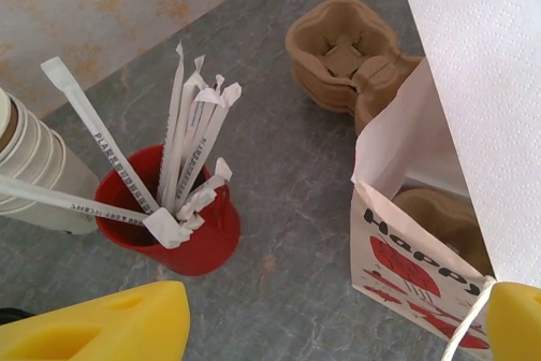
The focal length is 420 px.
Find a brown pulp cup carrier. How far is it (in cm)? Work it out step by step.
Location: (349, 63)
Endpoints: (309, 96), (382, 21)
Size in the image = sqrt((382 - 309)^2 + (96 - 21)^2) = 105 px
Physical size: about 11.1 cm
Distance from the camera = focal length * physical size / size in the image = 420 * 11.1 / 105 = 44.4 cm
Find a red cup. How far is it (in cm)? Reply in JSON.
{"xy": [210, 246], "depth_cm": 38.8}
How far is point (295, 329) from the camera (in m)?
0.403
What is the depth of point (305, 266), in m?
0.430
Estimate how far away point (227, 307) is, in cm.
41.6
